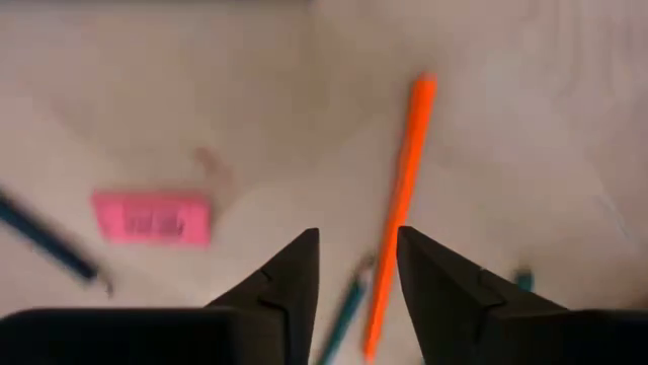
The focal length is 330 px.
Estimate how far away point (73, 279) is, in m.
0.167
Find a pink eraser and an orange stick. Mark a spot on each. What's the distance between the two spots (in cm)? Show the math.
Pink eraser: at (153, 217), depth: about 14.8 cm
Orange stick: at (401, 207), depth: about 15.4 cm
Gap across the image: about 11.4 cm
Depth gap = 15.4 - 14.8 = 0.6 cm
Total distance = sqrt(gap across the image^2 + depth gap^2) = sqrt(11.4^2 + 0.6^2) = 11.4 cm
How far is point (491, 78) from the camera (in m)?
0.126
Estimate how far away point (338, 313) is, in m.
0.191
